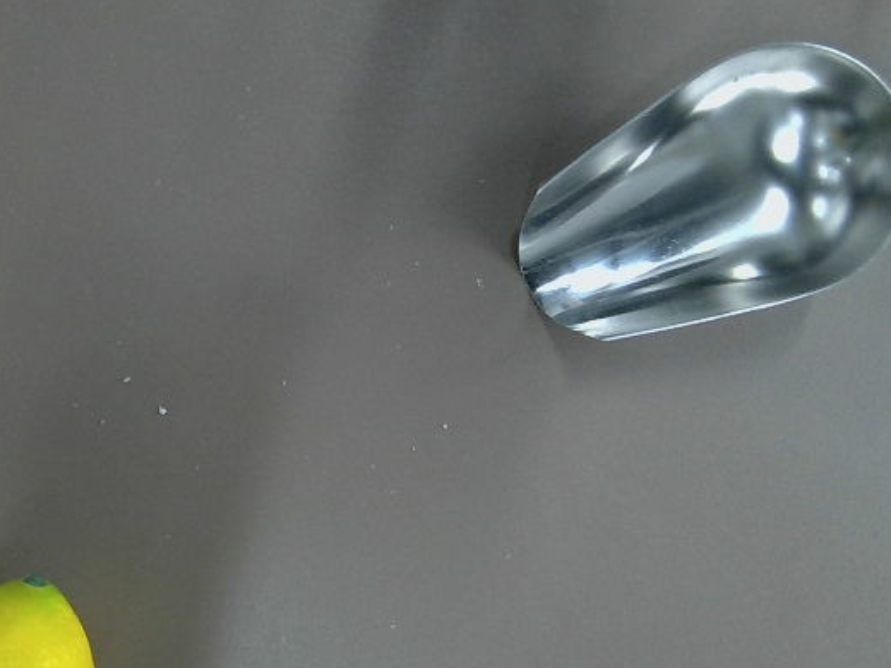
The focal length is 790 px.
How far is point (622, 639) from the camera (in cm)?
34.4
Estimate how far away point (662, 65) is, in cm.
34.6
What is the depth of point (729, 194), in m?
0.32
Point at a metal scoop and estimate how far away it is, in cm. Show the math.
Pixel: (706, 197)
Edge pixels: (675, 90), (771, 306)
Apparent size = √((771 - 675)² + (306 - 90)²) = 236 px
Real size ≈ 9.5 cm
Distance = focal length · real size / apparent size = 790 · 9.5 / 236 = 31.8 cm
